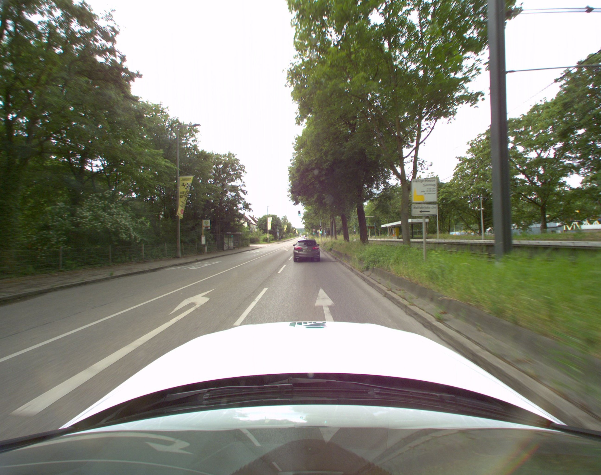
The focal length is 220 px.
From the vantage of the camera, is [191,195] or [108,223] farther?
[191,195]

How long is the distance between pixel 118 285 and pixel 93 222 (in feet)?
16.9

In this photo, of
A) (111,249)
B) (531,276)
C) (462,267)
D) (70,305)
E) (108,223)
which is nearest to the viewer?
(531,276)

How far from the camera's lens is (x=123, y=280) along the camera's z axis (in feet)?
30.4

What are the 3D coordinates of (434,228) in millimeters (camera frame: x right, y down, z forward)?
(23160, -1281, 40225)

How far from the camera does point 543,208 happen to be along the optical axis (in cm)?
2045

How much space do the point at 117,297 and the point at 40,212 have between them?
16.2 meters

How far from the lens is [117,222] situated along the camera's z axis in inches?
557

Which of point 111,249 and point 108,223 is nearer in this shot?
point 108,223

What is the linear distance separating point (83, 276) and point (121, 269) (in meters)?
2.04

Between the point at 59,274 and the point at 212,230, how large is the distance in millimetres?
19821

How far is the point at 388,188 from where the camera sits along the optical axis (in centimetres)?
1396

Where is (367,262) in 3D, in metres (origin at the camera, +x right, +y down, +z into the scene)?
(2.58, 1.09, 9.24)

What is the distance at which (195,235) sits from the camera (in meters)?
25.4

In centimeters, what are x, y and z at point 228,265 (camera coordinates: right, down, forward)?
(-466, 174, 1366)

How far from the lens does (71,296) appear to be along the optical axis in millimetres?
6549

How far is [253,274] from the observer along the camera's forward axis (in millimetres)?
9440

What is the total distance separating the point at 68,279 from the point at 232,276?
21.2 ft

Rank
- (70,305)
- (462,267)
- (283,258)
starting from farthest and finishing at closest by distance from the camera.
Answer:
(283,258) > (70,305) > (462,267)

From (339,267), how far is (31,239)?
13959mm

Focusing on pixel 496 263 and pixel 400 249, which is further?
pixel 400 249

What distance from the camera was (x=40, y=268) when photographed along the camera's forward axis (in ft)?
32.9

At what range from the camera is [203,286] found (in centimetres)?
717
